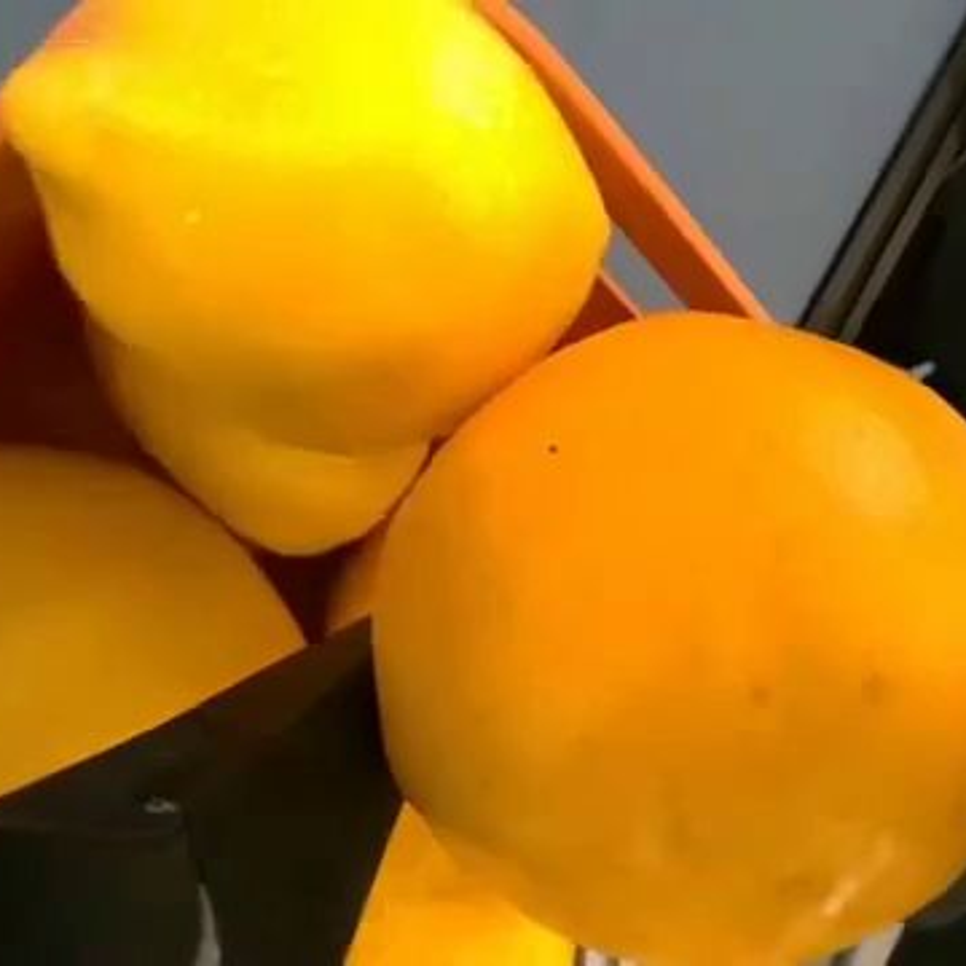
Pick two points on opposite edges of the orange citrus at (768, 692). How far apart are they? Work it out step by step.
Physical span ~ 5.9 cm
Edges: (478, 415), (959, 875)
Span in the image = sqrt((959 - 478)**2 + (875 - 415)**2) = 666 px
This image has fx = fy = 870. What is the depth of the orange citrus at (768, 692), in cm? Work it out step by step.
Distance = focal length * physical span / span in the image = 870 * 5.9 / 666 = 7.7 cm
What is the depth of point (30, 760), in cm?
10.9
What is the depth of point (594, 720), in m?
0.07
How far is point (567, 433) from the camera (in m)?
0.07
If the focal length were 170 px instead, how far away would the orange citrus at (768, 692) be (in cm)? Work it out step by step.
Distance = focal length * physical span / span in the image = 170 * 5.9 / 666 = 1.5 cm
